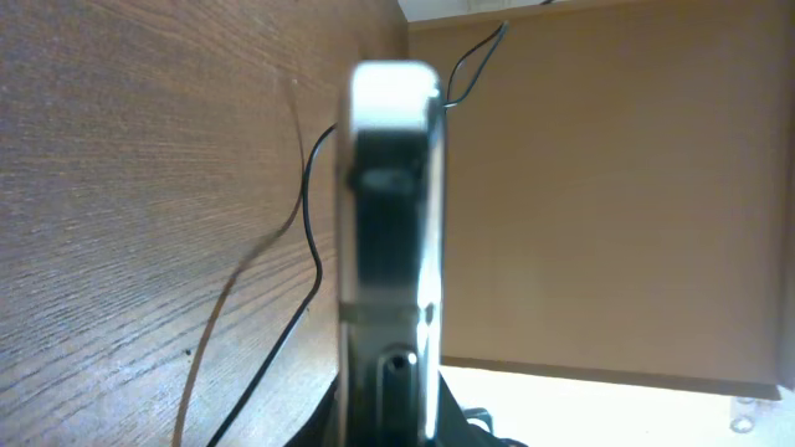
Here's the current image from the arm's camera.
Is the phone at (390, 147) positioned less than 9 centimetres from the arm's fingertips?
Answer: Yes
